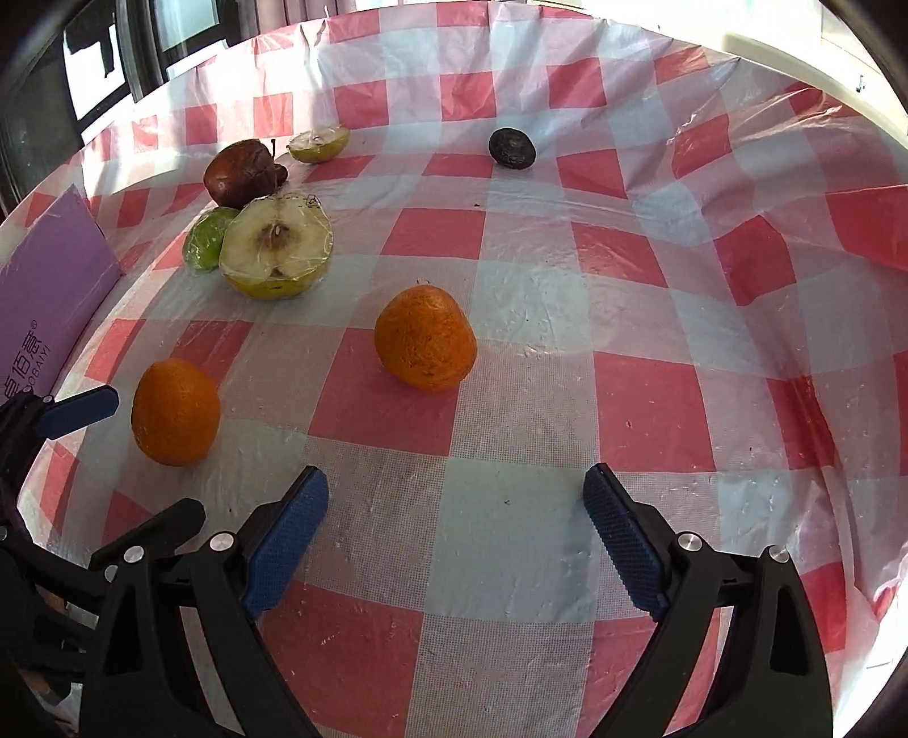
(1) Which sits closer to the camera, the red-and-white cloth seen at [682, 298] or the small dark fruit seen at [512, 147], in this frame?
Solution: red-and-white cloth
